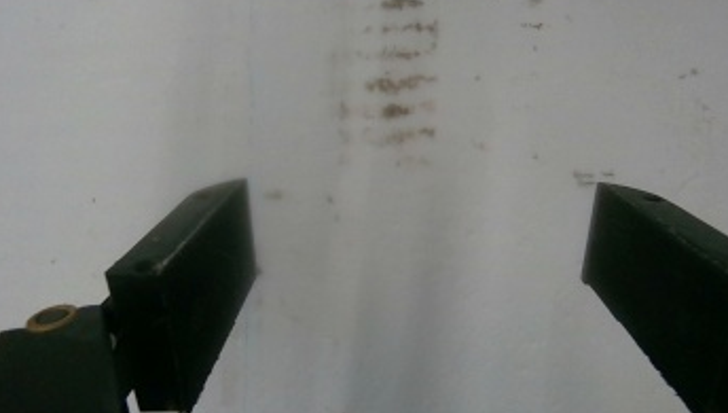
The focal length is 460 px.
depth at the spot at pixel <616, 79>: 0.18 m
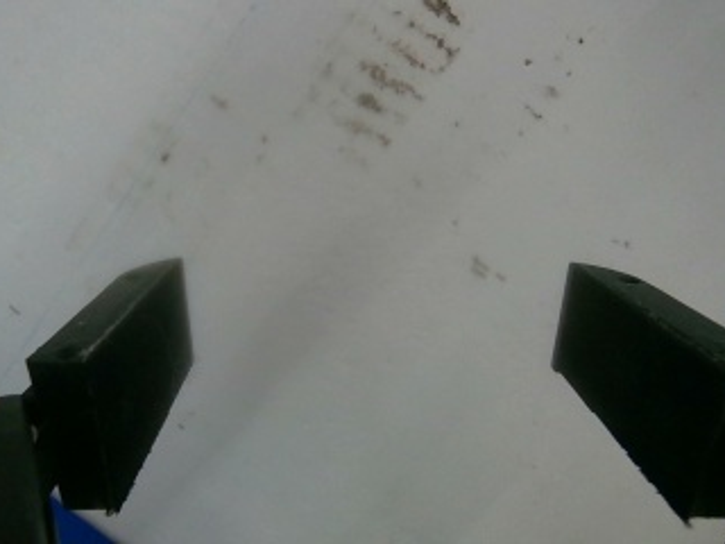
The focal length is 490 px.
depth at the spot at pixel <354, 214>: 0.20 m
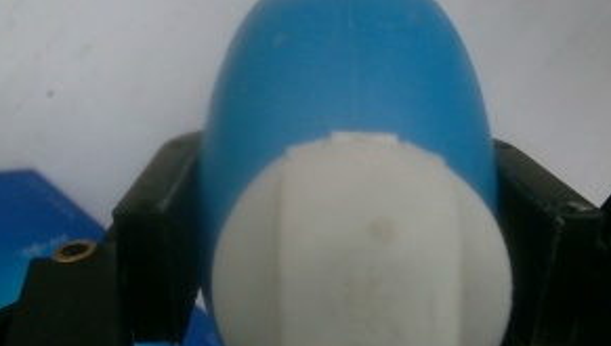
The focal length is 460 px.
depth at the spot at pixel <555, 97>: 0.38 m
